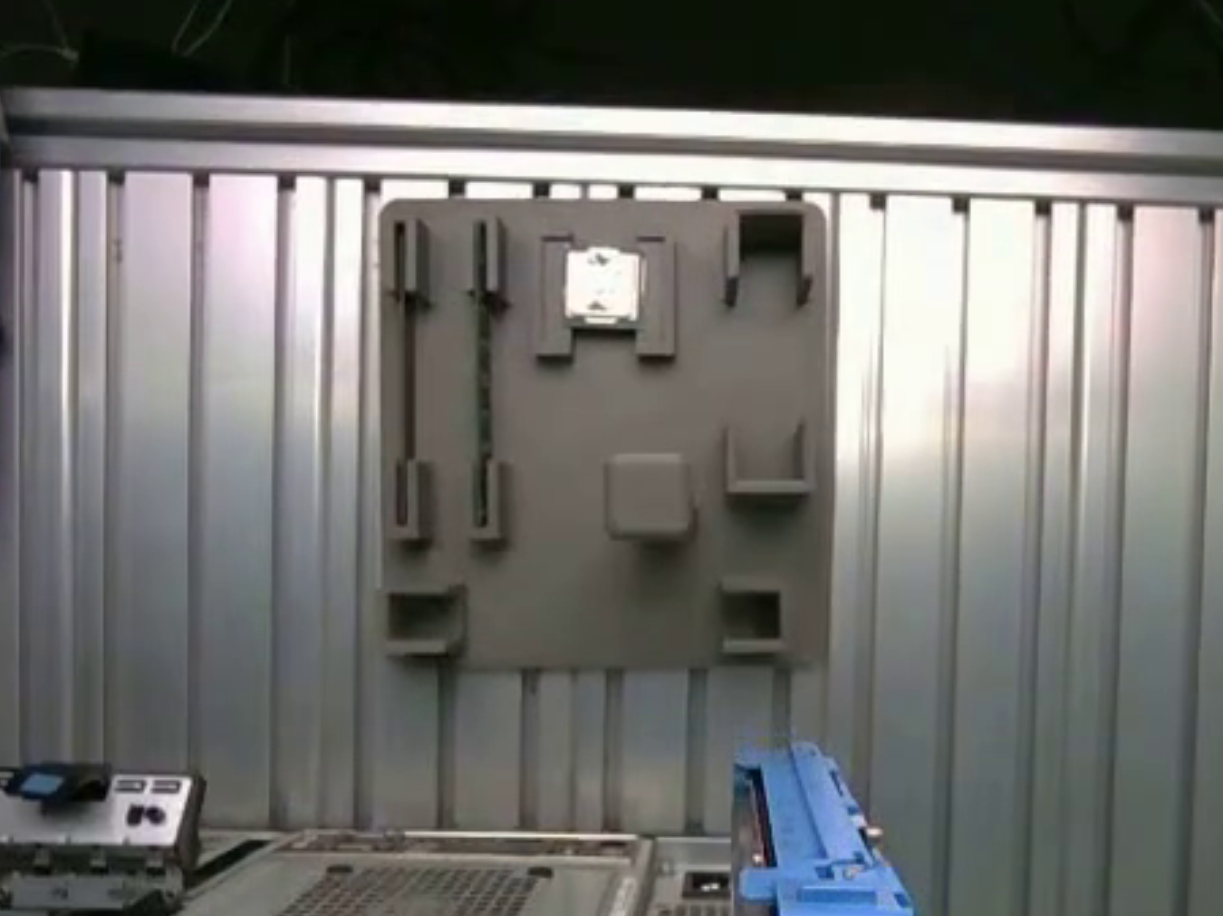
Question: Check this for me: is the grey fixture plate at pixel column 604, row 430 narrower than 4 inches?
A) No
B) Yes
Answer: A)

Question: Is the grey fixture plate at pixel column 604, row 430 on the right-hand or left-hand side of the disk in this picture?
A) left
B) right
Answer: A)

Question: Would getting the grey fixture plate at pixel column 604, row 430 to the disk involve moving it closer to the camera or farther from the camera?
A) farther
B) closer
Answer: B)

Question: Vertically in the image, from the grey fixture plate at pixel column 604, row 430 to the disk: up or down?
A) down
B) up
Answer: A)

